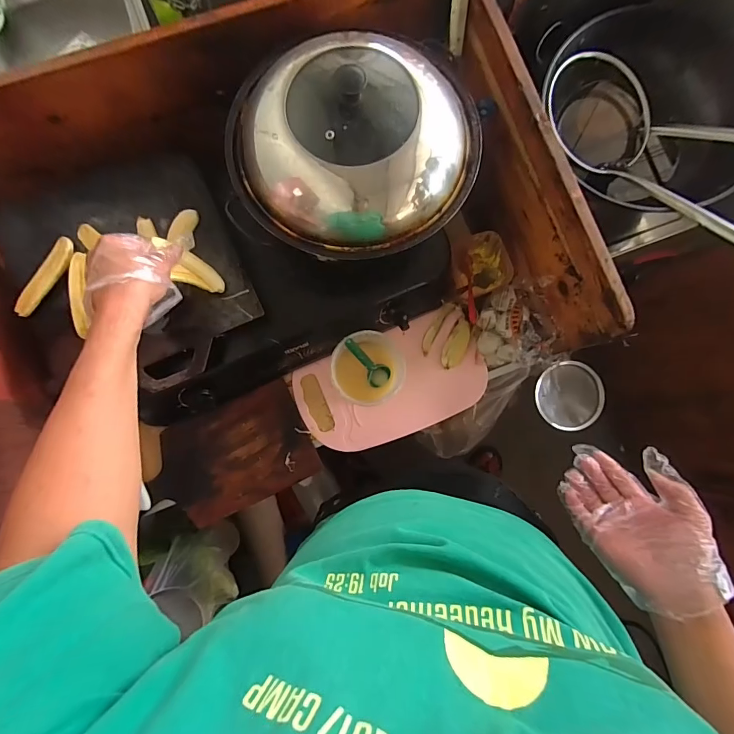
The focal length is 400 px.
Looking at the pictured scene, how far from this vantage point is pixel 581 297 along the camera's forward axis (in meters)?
0.545

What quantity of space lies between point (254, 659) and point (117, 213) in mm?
585

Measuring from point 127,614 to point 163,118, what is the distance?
2.182 feet

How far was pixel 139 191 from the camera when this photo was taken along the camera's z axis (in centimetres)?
56.3

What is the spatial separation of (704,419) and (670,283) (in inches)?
14.49

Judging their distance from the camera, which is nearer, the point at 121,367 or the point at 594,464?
the point at 121,367

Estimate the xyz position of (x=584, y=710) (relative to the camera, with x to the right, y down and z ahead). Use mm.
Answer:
(115, 182, 213)

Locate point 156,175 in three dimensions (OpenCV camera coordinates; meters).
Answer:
(-0.295, -0.269, 0.564)

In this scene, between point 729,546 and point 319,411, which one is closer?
point 319,411

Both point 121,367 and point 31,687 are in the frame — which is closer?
point 31,687

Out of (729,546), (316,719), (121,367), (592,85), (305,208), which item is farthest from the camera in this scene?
(729,546)

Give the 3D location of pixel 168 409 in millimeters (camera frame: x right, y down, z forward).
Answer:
(-327, 70, 662)

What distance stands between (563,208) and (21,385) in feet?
2.539

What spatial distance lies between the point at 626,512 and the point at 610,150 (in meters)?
0.599

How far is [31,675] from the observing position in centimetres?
21.6

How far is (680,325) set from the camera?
1016mm

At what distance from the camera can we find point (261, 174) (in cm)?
51.4

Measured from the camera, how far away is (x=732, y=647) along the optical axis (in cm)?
35.4

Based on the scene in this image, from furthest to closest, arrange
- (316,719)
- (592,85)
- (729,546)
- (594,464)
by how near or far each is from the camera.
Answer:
(729,546)
(592,85)
(594,464)
(316,719)

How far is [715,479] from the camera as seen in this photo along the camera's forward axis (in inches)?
42.71

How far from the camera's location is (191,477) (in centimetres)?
67.2

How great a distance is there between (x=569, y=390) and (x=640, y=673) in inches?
19.20

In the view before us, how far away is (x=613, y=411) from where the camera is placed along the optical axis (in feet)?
4.098
